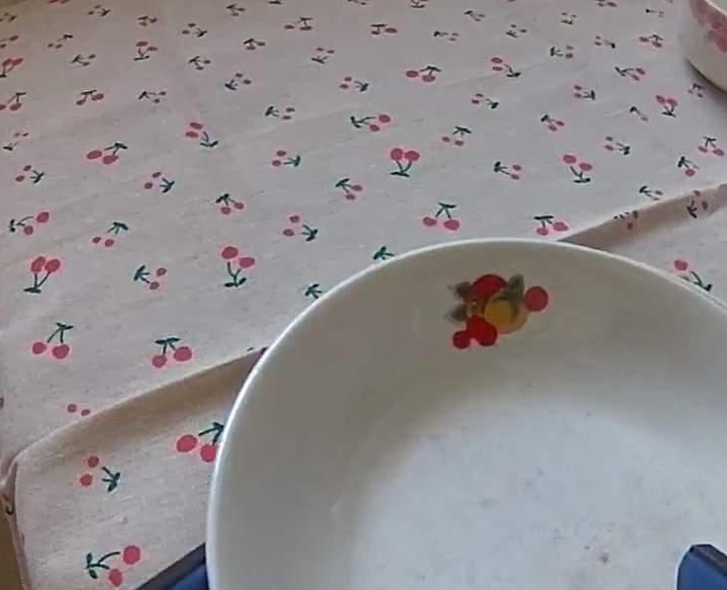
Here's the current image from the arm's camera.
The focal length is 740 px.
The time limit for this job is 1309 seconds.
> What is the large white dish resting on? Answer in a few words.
a patterned cloth
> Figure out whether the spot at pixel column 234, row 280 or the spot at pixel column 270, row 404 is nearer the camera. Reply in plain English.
Pretty sure it's the spot at pixel column 270, row 404.
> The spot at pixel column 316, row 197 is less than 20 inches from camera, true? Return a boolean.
True
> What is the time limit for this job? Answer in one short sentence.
The time limit is 1309 seconds.
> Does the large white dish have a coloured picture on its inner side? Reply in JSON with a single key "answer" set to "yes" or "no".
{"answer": "yes"}
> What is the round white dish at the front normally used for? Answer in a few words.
holding or serving food
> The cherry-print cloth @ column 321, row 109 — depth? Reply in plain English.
Roughly 12.8 inches.
